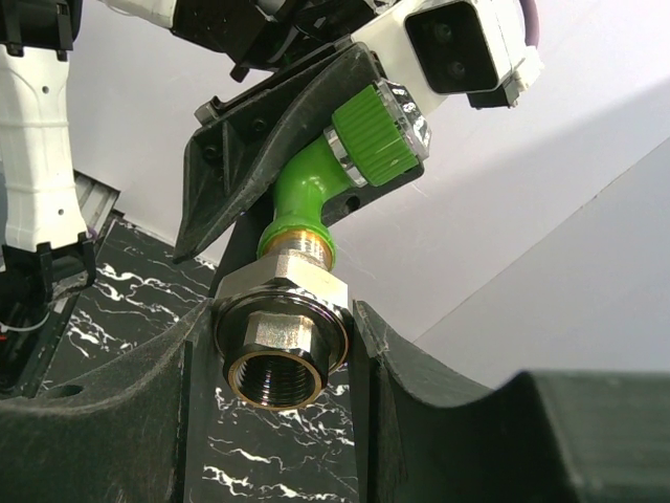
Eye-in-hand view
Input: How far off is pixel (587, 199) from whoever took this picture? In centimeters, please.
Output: 89.4cm
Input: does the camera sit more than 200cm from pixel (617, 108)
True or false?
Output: false
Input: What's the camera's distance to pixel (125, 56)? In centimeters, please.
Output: 64.6cm
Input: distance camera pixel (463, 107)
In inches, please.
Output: 29.6in
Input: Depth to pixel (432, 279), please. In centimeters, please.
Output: 98.8cm
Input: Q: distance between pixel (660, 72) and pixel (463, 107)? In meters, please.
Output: 0.314m
